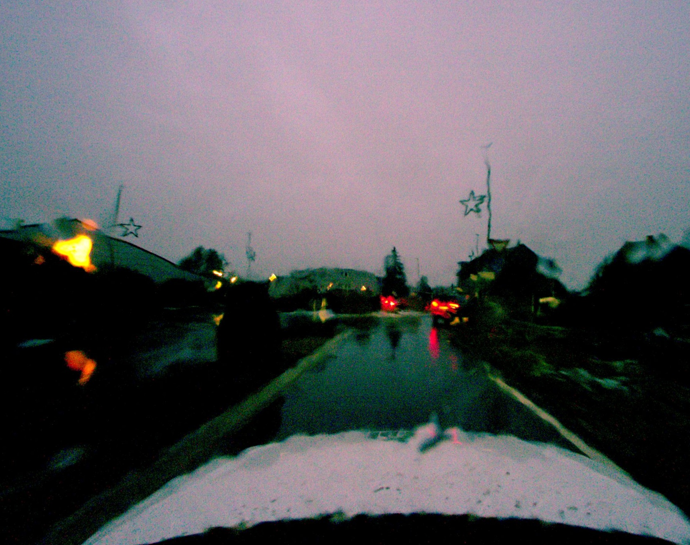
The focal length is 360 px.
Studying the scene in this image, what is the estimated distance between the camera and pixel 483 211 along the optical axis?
14.2 m

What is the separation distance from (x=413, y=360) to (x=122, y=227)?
24.0 meters

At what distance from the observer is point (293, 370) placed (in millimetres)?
6986

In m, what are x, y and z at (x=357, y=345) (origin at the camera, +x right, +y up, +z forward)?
(0.97, -4.92, 24.61)

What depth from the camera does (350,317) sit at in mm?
24432

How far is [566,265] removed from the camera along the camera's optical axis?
27.3 metres

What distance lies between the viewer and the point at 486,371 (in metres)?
6.88

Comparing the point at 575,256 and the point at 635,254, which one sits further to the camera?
the point at 635,254

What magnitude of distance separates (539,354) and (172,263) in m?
41.7

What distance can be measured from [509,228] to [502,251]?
948 mm

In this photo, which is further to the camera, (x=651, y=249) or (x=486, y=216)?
(x=651, y=249)

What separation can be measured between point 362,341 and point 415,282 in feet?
132

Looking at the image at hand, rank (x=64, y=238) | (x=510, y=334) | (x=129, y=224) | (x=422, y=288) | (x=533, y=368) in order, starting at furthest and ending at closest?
(x=422, y=288) > (x=64, y=238) > (x=129, y=224) > (x=510, y=334) > (x=533, y=368)

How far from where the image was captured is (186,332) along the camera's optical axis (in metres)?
38.9

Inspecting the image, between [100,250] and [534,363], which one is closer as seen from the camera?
[534,363]

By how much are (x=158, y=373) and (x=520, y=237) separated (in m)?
13.2

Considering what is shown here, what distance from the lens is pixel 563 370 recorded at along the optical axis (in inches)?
273

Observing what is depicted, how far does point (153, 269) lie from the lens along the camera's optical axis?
4136cm

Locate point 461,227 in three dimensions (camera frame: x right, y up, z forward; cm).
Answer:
(485, 183, 1455)

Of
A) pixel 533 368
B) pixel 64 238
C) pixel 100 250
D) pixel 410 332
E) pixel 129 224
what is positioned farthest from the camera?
pixel 100 250

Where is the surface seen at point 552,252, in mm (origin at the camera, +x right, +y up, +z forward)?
(17017, 1640, 27693)

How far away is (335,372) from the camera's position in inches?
286

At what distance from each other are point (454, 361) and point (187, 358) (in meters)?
5.50
